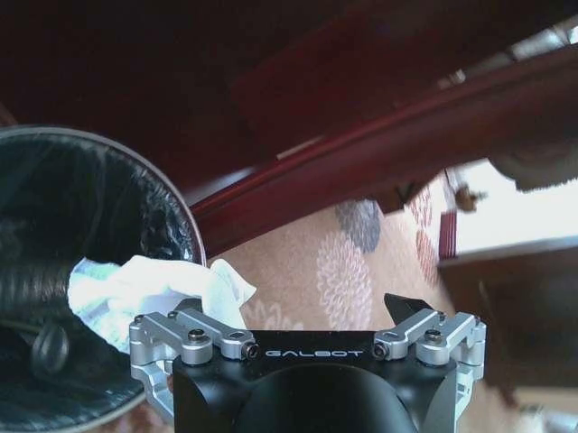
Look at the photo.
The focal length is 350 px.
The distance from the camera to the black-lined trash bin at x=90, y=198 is 14.1 in.
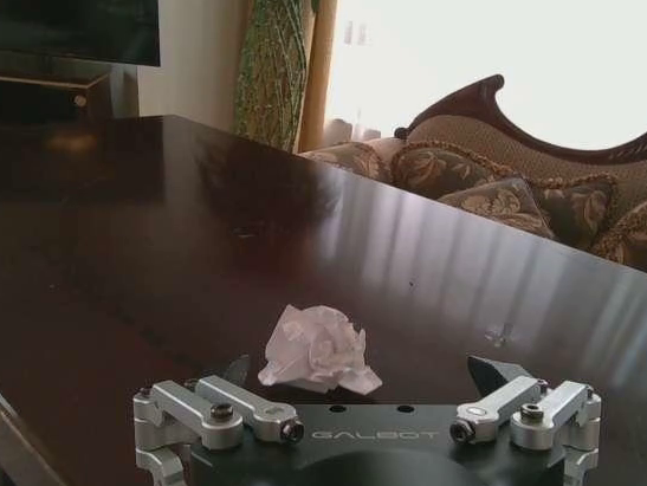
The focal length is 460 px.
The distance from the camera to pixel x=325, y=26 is 99.1 in.
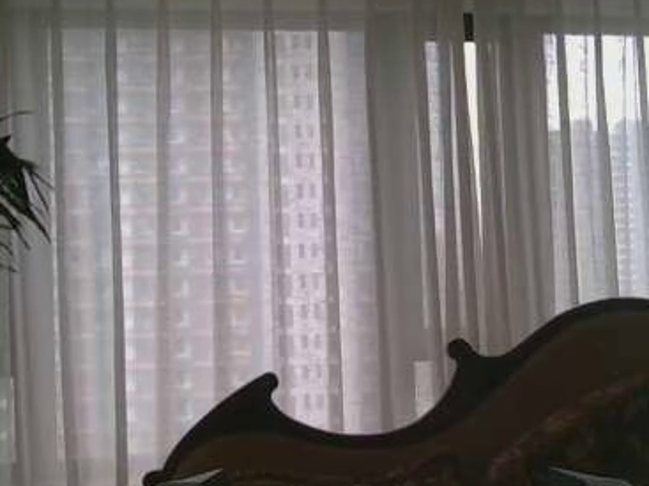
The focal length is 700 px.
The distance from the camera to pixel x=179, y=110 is 101.9 in.
